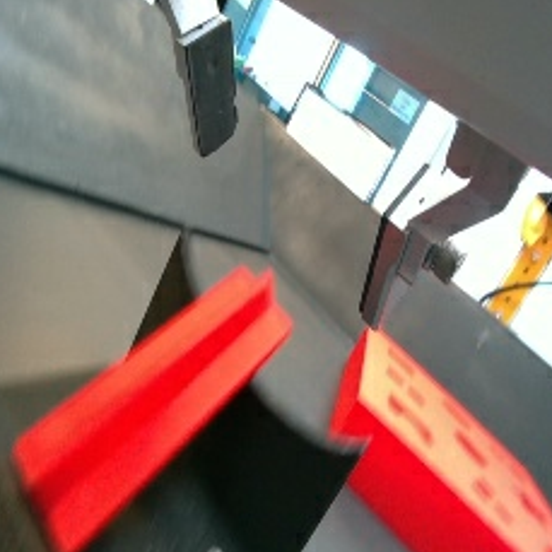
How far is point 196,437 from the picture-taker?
0.605ft

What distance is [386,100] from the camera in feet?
11.521

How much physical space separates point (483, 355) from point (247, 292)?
0.471m

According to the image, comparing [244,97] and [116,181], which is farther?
[244,97]

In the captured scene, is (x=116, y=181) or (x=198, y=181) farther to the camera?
(x=198, y=181)

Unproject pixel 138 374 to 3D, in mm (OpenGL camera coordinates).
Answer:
(-50, -27, -135)

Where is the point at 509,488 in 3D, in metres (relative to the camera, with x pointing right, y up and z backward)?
(0.219, -0.149, -0.351)

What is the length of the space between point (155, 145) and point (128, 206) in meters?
0.074

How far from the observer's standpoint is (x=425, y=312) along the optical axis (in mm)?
550

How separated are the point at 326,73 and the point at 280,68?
481 mm

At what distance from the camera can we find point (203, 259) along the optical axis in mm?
427

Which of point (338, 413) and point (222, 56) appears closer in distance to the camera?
point (222, 56)

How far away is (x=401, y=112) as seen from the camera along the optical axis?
3.456 meters

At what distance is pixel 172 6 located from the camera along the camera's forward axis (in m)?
0.131

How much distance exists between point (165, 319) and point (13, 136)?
0.632 feet

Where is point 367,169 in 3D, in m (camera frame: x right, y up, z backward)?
(0.597, 0.519, -2.468)

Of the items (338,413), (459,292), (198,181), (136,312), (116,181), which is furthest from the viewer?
(459,292)

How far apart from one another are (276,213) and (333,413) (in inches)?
14.07

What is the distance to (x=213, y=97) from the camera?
5.97 inches

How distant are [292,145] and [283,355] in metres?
0.366

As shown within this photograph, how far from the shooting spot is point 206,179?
1.645ft

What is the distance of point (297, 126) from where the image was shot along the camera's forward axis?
252.5 centimetres

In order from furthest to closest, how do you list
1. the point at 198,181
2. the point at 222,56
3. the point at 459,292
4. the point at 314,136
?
1. the point at 314,136
2. the point at 459,292
3. the point at 198,181
4. the point at 222,56
